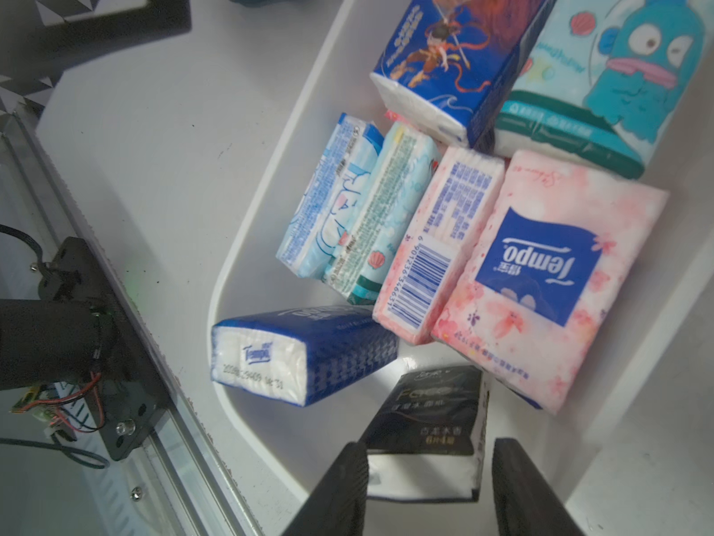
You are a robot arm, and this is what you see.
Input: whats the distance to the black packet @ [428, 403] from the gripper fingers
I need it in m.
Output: ~0.032 metres
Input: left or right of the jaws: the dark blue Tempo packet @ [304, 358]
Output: left
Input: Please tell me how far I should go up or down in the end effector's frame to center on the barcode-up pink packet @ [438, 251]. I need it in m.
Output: 0.045 metres up
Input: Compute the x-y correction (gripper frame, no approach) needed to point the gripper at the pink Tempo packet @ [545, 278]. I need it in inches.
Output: 1.6 inches right / 1.7 inches up
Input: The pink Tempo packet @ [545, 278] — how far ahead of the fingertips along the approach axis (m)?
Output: ~0.024 metres
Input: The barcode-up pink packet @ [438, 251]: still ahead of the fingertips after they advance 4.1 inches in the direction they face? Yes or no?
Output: no
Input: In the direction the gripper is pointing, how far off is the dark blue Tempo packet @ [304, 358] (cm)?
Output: ~1.9 centimetres
